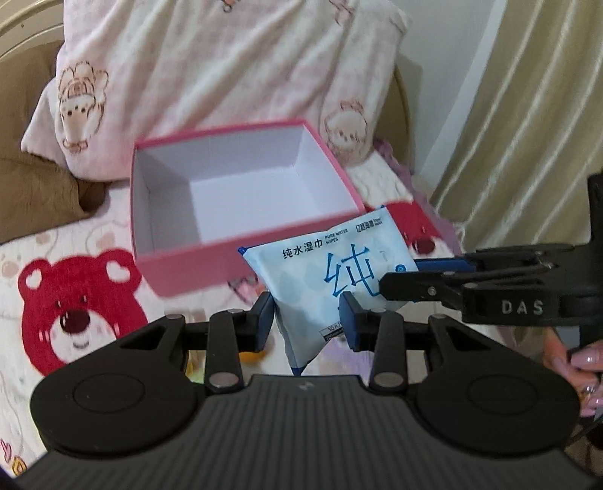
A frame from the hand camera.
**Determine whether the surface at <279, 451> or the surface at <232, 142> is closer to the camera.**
The surface at <279, 451>

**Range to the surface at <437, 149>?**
0.961 m

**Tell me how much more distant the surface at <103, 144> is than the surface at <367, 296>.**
0.152 m

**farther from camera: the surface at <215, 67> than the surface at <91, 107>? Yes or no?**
Yes

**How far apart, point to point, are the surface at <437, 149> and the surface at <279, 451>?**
1.117 m

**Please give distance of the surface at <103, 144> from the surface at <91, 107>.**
0.060 m

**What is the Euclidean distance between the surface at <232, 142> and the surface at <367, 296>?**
0.344 m

